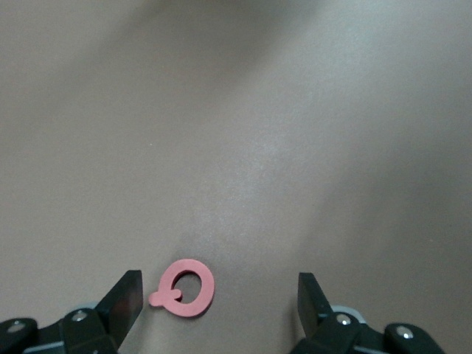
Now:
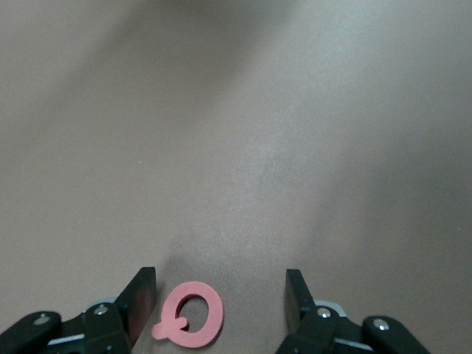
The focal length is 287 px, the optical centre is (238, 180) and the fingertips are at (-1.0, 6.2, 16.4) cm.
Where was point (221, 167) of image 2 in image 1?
[226, 158]
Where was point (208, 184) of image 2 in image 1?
[212, 172]
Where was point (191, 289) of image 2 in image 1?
[187, 266]
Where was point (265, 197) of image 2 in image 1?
[263, 191]
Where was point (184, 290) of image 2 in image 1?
[181, 265]
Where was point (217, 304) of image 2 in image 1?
[210, 282]
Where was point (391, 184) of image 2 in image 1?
[378, 194]
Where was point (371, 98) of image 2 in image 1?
[371, 111]
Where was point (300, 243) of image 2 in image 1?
[289, 237]
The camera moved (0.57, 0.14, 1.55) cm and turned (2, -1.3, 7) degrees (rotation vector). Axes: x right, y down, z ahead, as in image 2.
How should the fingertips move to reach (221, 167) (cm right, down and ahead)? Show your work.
In image 1: (226, 158)
Lens distortion: small, but there's too little parallax to triangulate reliably
Estimated depth ≈ 19.2 cm
Right of the camera = (x - centre x) * depth / focal length = (221 - 238) * 19.2 / 287 = -1.1 cm
Down from the camera = (y - centre y) * depth / focal length = (167 - 180) * 19.2 / 287 = -0.9 cm
Offset = (right, down, depth) - fingertips = (-1.1, -0.9, 19.2) - (-1.0, 6.2, 16.4) = (-0.1, -7.1, 2.8) cm
Between the fingers? no
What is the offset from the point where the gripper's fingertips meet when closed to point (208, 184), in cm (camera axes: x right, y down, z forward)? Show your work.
In image 1: (212, 172)
Lens distortion: small
Without the rotation = (212, 172) rotated by (-2, 1.3, -7) degrees = (218, 185)
Shift in x = 218 - 208 = 10 px
Pixels from centre = 218 - 238 = -20 px
Depth = (focal length * move right - pixels from centre * move ahead) / shift = (287 * 0.57 - (-20) * 1.55) / 10 = (163.59 - (-31)) / 10 = 194.59 / 10 = 19.5 cm
Right of the camera = (x - centre x) * depth / focal length = (208 - 238) * 19.5 / 287 = -2.0 cm
Down from the camera = (y - centre y) * depth / focal length = (184 - 180) * 19.5 / 287 = 0.3 cm
Offset = (right, down, depth) - fingertips = (-2.0, 0.3, 19.5) - (-1.0, 6.2, 16.4) = (-1.0, -5.9, 3.1) cm
Between the fingers? no
